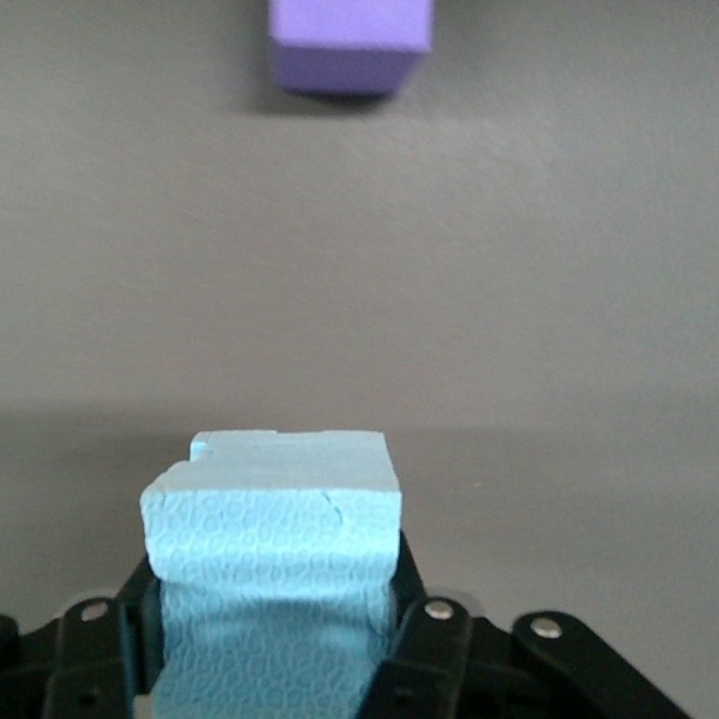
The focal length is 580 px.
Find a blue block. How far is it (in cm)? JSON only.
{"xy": [273, 525], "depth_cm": 12.4}
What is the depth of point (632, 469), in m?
0.319
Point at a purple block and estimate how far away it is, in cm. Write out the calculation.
Pixel: (349, 42)
Edge pixels: (271, 47), (430, 47)
Size in pixels = 430 - 271 = 159 px
True size ≈ 6.5 cm
Distance = focal length × true size / size in pixels = 580 × 6.5 / 159 = 23.7 cm
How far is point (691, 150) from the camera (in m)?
0.295
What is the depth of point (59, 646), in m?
0.105
